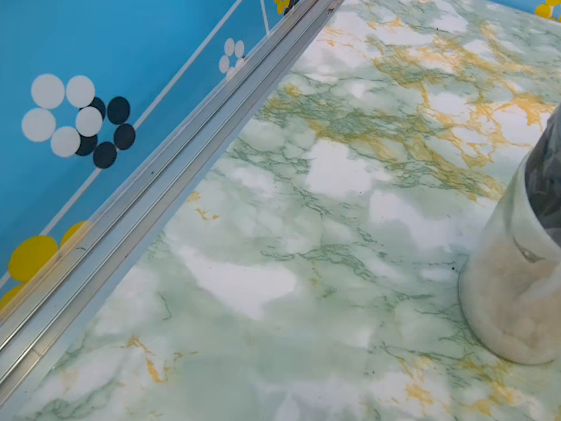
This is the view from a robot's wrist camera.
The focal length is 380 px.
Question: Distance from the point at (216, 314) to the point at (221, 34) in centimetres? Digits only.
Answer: 24.1

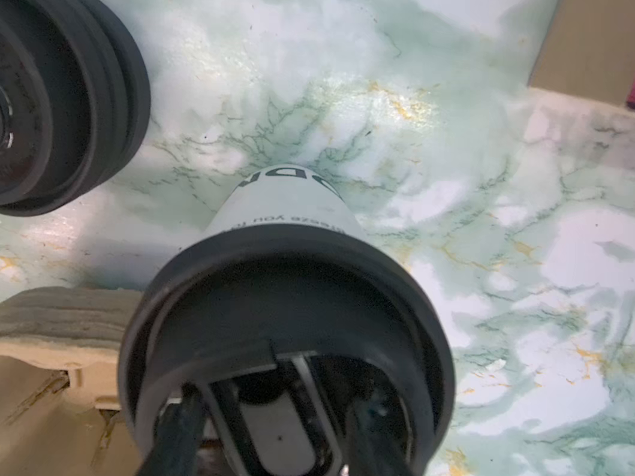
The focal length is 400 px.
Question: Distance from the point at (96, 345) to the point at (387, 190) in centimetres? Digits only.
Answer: 14.4

